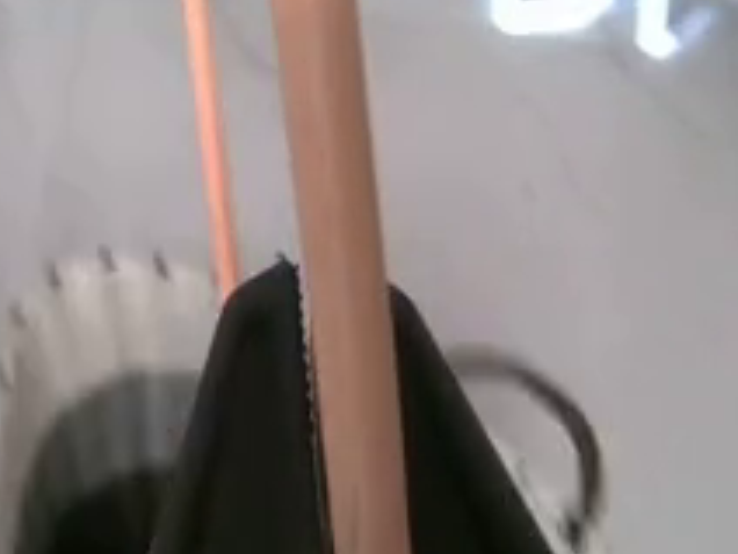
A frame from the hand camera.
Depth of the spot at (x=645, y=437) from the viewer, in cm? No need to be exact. about 126 cm
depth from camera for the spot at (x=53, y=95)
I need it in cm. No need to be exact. about 125 cm
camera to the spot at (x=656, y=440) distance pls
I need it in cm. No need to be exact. about 126 cm
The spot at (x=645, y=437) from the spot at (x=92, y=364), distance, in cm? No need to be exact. about 69 cm
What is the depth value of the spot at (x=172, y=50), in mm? about 1319 mm
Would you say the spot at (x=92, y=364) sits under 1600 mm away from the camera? yes
